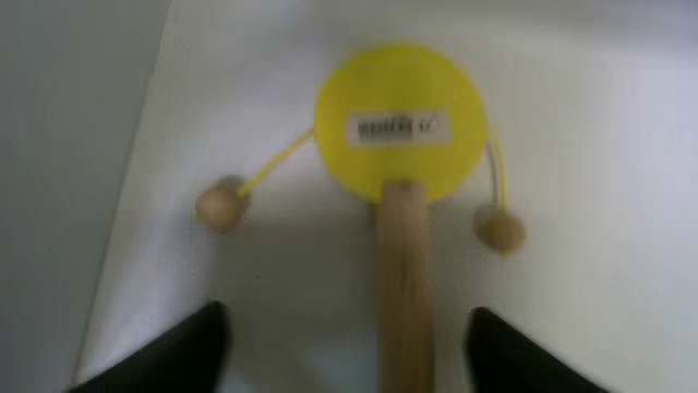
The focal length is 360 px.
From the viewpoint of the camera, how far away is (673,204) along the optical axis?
124 millimetres

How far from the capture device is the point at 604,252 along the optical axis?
0.122 meters

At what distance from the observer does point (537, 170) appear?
124 millimetres

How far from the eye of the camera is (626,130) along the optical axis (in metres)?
0.126

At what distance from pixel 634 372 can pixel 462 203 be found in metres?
0.078

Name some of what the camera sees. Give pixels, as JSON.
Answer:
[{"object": "wooden handle", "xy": [405, 285]}, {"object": "yellow drum rattle", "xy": [399, 123]}]

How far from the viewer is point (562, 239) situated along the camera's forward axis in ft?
0.399

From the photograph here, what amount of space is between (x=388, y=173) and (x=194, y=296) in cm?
7.2

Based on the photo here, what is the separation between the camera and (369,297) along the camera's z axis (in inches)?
4.50

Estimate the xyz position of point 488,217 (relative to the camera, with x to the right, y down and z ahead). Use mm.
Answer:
(48, 6, 120)

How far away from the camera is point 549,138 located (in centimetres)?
12.6

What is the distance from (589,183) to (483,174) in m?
0.037

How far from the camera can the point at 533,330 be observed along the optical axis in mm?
116

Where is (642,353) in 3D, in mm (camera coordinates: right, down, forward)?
(97, 50, 116)

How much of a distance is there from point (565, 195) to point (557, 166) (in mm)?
11
